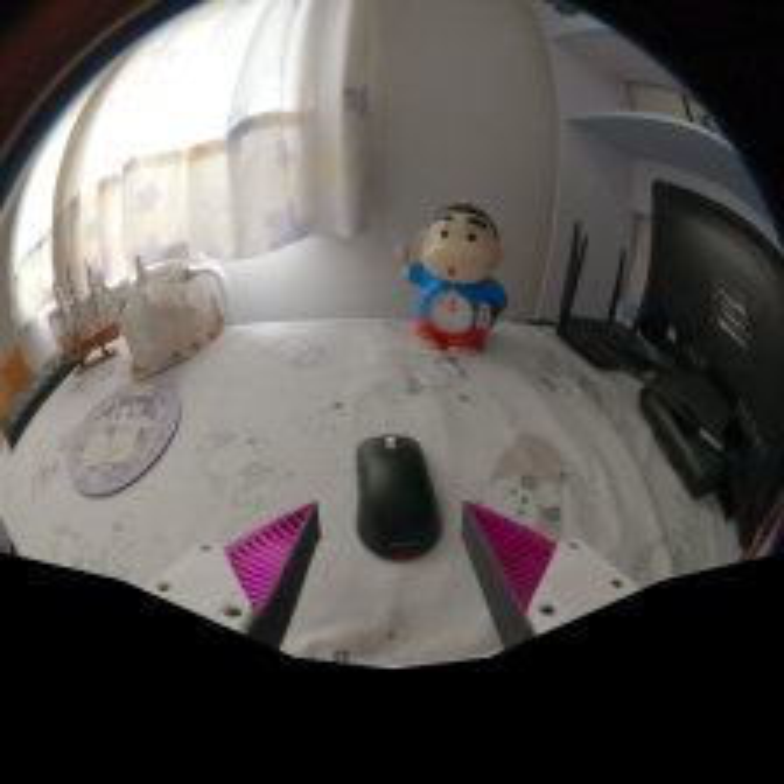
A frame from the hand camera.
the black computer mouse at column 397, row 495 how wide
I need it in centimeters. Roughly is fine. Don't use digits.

six centimetres

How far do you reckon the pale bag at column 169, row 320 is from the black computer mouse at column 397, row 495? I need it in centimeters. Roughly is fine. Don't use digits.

forty-three centimetres

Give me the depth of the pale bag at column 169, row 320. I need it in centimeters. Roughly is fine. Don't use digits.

thirty-eight centimetres

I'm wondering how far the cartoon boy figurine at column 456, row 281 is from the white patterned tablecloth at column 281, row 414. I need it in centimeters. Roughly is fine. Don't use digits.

twenty-eight centimetres

